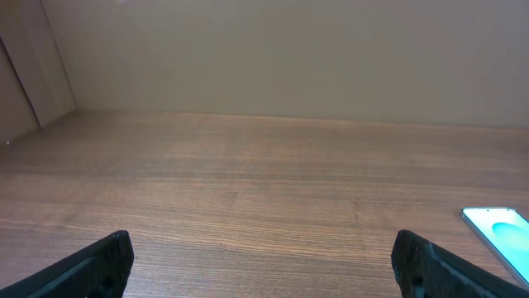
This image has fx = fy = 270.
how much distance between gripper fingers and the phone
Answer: 37.9 cm
